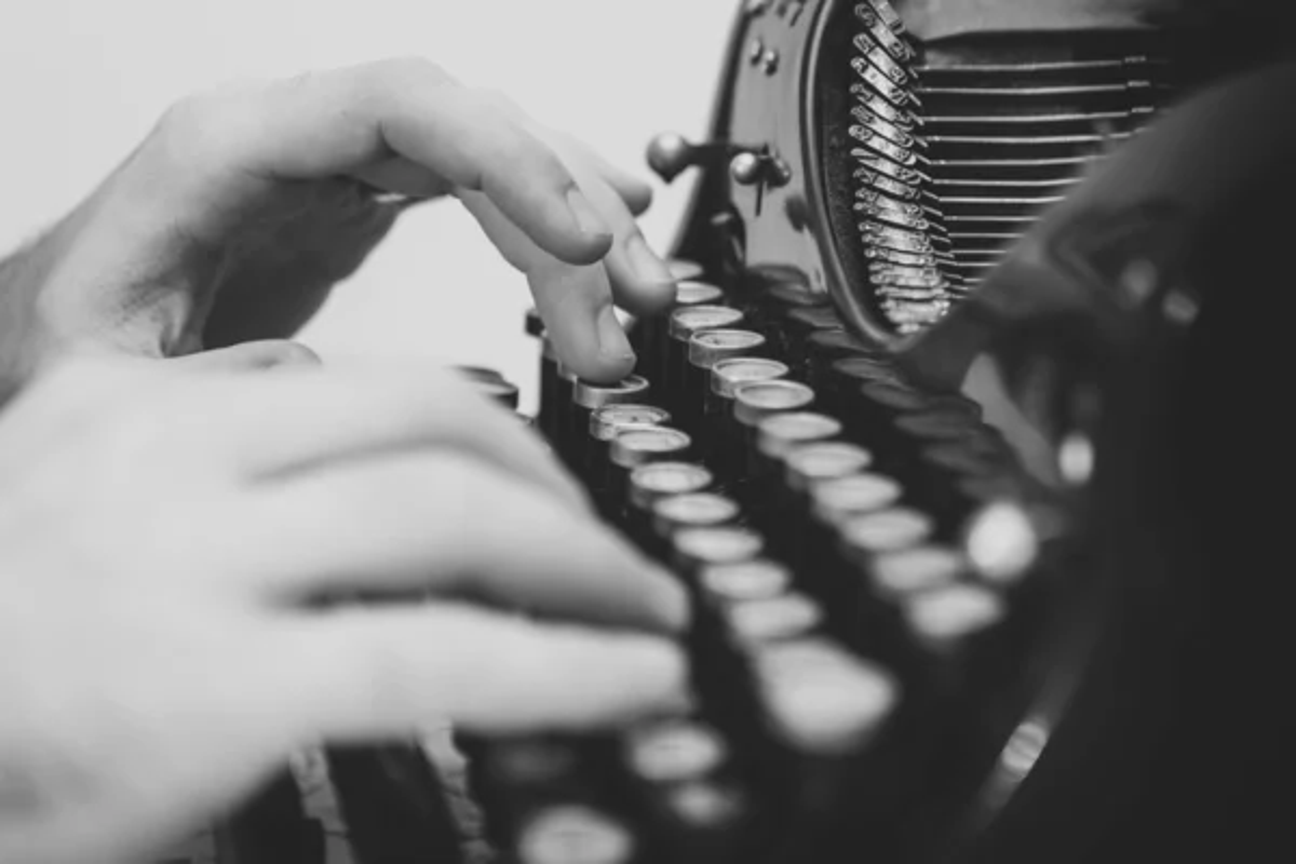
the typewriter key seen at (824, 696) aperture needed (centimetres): 1.5
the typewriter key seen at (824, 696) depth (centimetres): 27.8
